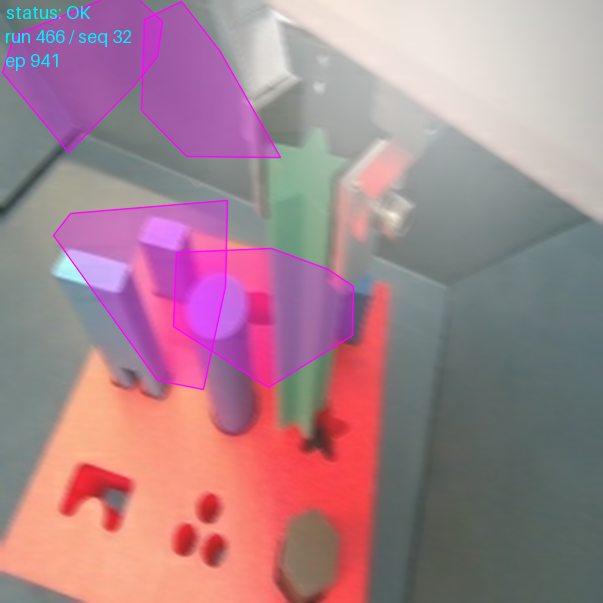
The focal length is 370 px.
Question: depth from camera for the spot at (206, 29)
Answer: 34.7 centimeters.

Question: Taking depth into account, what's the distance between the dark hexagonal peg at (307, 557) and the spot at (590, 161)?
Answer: 18.2 centimeters.

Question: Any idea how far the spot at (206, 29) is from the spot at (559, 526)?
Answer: 40.6 centimeters.

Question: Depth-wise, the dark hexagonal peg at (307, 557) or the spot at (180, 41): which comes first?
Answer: The dark hexagonal peg at (307, 557).

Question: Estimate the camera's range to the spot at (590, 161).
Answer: 6.0 centimeters.

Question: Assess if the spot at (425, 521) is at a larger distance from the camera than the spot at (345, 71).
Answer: No.

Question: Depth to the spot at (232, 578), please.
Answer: 23.0 centimeters.

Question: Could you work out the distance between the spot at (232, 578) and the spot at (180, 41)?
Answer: 36.0 centimeters.

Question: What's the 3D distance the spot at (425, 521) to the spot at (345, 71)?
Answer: 29.5 centimeters.

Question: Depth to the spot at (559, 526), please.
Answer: 22.3 centimeters.

